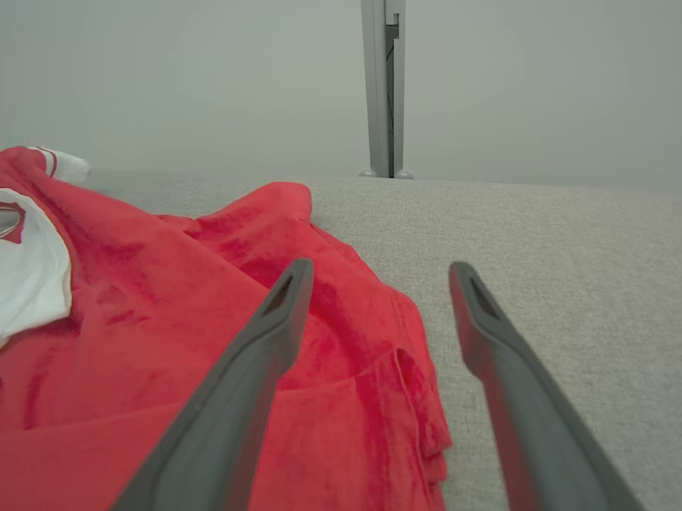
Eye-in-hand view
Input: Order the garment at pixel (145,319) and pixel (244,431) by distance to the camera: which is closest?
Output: pixel (244,431)
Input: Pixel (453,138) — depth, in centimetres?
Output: 58.6
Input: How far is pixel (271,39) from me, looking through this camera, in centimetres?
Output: 57.5
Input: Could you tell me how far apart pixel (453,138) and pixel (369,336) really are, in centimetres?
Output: 51.9
